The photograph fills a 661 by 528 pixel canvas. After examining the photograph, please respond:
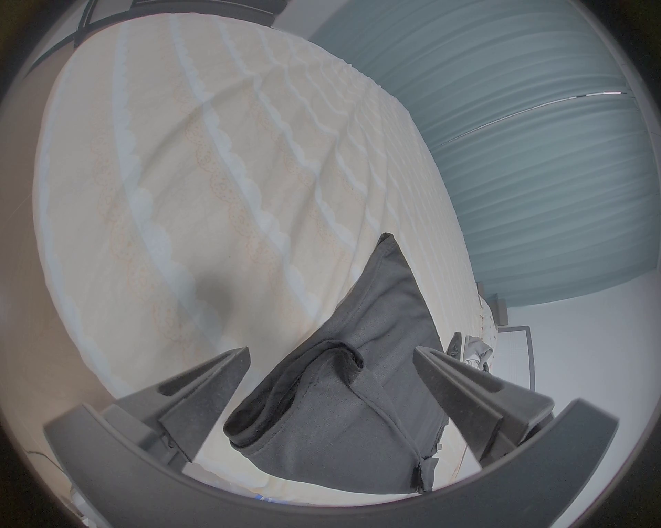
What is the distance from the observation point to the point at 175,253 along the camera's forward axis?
89 millimetres

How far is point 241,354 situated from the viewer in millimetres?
83

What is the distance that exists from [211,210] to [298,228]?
0.07m

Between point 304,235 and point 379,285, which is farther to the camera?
point 379,285

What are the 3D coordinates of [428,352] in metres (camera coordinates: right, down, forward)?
(0.051, 0.046, 0.079)

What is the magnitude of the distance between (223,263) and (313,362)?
0.327ft

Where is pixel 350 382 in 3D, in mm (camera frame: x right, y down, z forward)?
(20, 112, 150)

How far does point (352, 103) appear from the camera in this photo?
302mm

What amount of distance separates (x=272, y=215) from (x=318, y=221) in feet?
0.17

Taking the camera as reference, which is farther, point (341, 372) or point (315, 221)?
point (315, 221)

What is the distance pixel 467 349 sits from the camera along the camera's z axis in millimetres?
577

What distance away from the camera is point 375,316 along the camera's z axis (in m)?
0.20

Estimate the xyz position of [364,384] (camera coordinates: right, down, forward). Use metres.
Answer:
(0.035, 0.122, 0.159)

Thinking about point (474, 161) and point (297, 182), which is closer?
point (297, 182)

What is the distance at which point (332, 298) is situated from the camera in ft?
0.55

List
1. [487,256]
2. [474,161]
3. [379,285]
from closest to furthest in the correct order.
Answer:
[379,285] < [474,161] < [487,256]

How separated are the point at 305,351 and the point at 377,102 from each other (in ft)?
2.31

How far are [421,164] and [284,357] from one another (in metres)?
0.79

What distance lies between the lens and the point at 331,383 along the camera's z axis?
13.7cm

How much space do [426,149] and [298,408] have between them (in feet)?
3.99

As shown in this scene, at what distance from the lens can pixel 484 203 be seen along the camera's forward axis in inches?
44.10

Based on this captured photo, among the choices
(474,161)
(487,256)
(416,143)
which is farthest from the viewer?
(487,256)

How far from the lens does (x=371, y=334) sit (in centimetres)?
18.4
